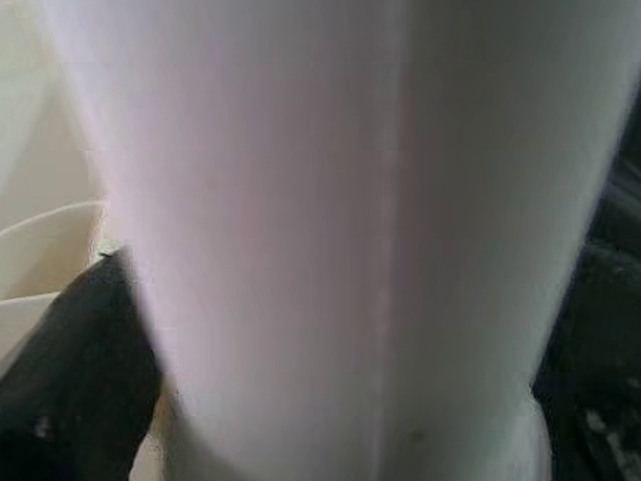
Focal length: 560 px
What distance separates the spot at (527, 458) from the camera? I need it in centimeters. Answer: The depth is 7 centimeters.
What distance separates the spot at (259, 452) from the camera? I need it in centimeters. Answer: The depth is 6 centimeters.
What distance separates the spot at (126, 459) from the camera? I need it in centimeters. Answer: The depth is 7 centimeters.
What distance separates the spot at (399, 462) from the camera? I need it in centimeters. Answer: The depth is 6 centimeters.
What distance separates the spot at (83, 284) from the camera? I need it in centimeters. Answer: The depth is 7 centimeters.
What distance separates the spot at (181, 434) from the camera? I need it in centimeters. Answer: The depth is 7 centimeters.
